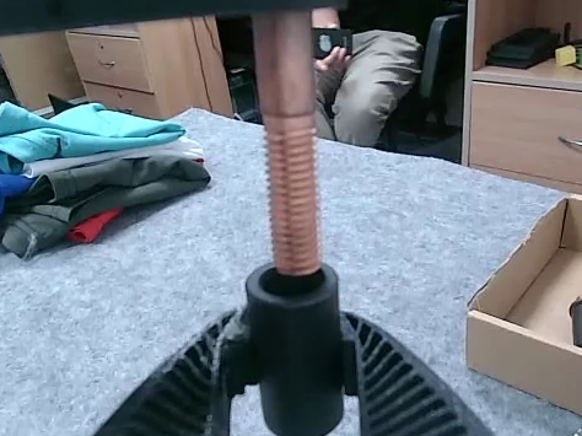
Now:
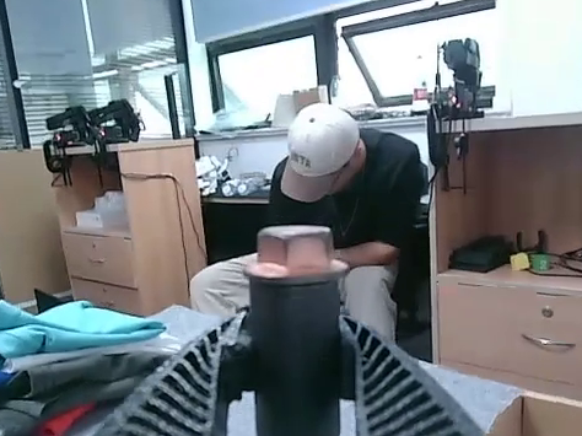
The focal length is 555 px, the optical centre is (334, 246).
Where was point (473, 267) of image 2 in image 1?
[513, 62]
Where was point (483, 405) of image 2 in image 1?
[521, 209]
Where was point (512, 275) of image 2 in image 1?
[555, 72]
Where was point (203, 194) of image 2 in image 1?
out of view
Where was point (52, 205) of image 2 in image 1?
hidden
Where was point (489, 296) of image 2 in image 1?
[527, 96]
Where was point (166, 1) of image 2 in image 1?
out of view
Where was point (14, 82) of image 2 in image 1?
out of view
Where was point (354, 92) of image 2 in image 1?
out of view
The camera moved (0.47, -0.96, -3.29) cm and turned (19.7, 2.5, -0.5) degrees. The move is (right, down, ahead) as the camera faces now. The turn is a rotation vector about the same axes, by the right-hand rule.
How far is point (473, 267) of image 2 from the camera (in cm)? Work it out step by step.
Same point in image 1: (513, 62)
Lens distortion: small
Without the rotation = (513, 62) rotated by (-19.7, -2.5, 0.5) degrees = (479, 262)
Disparity in x = 479 − 473 = 6 px, too small to triangulate
Estimated depth ≈ 140.2 cm
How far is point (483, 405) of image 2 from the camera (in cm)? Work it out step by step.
Same point in image 1: (521, 209)
Lens distortion: small
Without the rotation = (521, 209) rotated by (-19.7, -2.5, 0.5) degrees = (500, 405)
Disparity in x = 500 − 483 = 17 px
Pixels from centre = 500 − 334 = 166 px
Depth = (focal length × move right − pixels from centre × move ahead) / disparity = (555 × 0.47 − 166 × (-3.29)) / 17 = (260.85 − (-546.14)) / 17 = 806.99 / 17 = 47.5 cm
